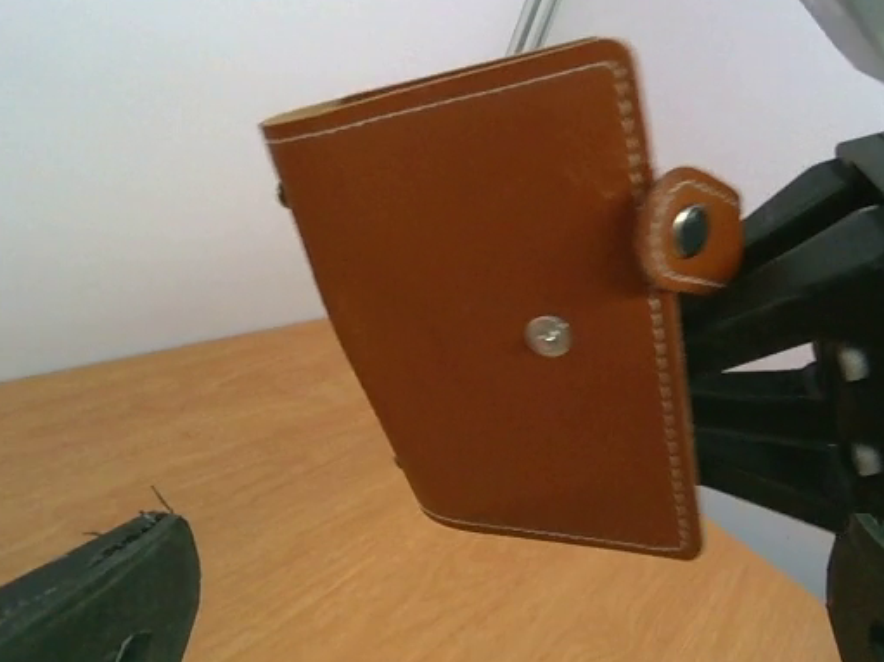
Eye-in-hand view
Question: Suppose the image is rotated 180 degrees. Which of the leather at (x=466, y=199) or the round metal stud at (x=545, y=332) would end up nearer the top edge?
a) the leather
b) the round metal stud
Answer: b

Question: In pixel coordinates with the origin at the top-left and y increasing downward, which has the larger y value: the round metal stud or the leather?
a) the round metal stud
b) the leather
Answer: a

